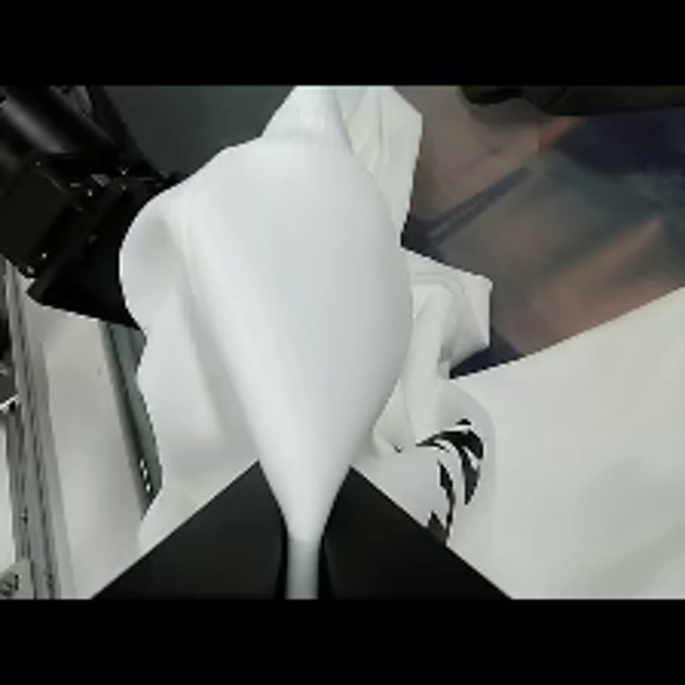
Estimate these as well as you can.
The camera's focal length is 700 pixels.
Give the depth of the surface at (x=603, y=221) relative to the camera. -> 46.7 centimeters.
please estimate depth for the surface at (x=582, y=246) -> 46.4 centimeters.
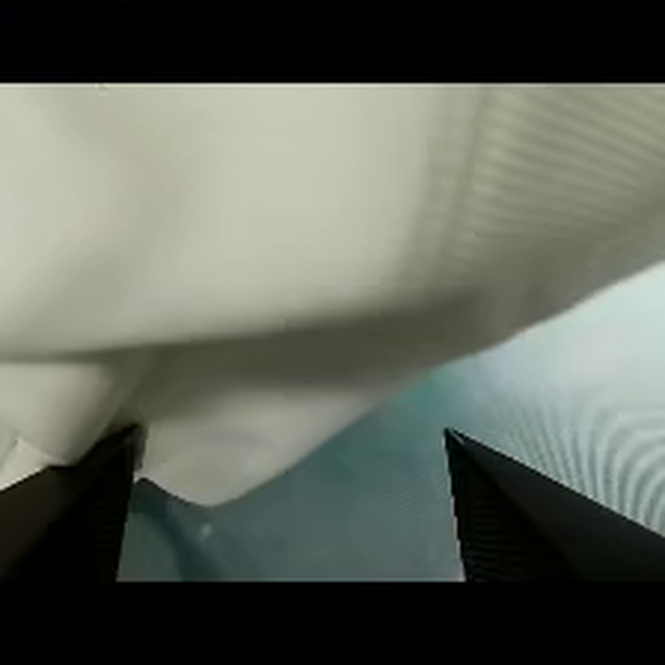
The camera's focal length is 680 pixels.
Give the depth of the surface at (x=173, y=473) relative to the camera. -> 17.5 centimeters.
